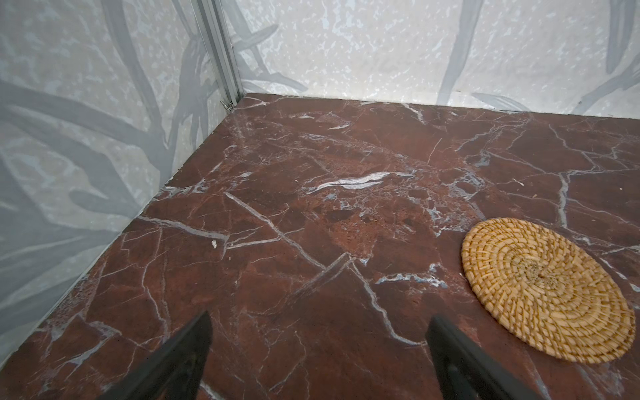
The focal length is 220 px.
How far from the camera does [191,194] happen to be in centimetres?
25.3

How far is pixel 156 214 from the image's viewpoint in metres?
0.237

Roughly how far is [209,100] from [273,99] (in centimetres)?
12.1

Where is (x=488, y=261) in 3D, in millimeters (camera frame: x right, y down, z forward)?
(139, 47, 184)

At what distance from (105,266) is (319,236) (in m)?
0.193

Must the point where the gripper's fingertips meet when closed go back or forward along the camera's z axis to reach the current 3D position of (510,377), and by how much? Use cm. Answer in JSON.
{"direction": "back", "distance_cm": 3.2}

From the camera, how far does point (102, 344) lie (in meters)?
0.161

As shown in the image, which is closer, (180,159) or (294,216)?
(294,216)

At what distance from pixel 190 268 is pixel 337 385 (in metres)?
0.145

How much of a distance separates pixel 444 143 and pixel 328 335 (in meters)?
0.263

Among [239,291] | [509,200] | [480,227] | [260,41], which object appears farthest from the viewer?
[260,41]

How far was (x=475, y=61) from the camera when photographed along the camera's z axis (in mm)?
347

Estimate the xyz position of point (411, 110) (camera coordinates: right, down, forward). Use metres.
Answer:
(0.146, -0.130, 0.353)

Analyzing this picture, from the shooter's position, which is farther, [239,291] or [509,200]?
[509,200]

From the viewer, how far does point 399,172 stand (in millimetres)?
265

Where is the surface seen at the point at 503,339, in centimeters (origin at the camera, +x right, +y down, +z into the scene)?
(12.6, 9.0, 15.4)

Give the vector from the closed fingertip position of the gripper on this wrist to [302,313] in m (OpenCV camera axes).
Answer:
(-0.011, 0.030, 0.075)

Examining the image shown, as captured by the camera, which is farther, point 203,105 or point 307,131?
point 203,105

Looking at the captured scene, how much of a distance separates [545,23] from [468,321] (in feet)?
1.283

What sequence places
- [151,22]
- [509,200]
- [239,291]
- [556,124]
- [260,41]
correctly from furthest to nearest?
[260,41]
[556,124]
[151,22]
[509,200]
[239,291]

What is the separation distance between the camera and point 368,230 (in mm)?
214

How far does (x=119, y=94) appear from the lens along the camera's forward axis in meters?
0.266

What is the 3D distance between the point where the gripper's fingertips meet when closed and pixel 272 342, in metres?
0.083

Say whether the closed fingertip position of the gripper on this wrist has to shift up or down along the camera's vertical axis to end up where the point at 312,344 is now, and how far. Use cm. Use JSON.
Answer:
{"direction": "down", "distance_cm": 4.3}

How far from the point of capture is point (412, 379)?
0.465 ft

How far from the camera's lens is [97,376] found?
0.488 feet

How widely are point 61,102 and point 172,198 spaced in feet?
0.418
